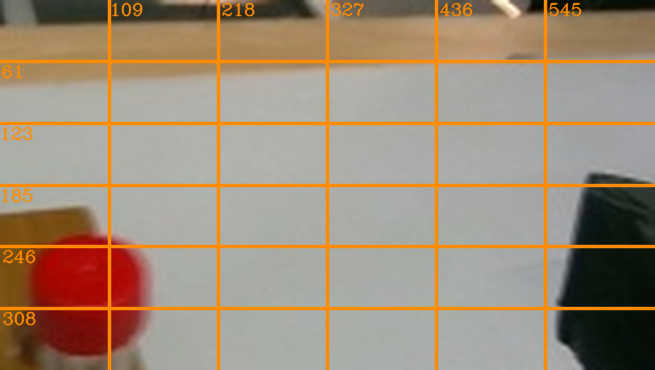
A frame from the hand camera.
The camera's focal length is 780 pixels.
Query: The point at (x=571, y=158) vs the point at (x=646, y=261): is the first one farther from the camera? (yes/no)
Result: Yes
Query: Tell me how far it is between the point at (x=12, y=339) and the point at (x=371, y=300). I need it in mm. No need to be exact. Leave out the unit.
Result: 189
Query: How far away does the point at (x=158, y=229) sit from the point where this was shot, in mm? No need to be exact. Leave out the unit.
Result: 332
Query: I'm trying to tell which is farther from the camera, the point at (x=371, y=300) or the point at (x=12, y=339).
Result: point at (x=371, y=300)
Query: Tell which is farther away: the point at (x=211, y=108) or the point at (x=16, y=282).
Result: point at (x=211, y=108)
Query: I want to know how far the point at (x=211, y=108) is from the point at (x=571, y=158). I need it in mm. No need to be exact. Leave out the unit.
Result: 206
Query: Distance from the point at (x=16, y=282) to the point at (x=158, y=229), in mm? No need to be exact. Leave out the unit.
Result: 151
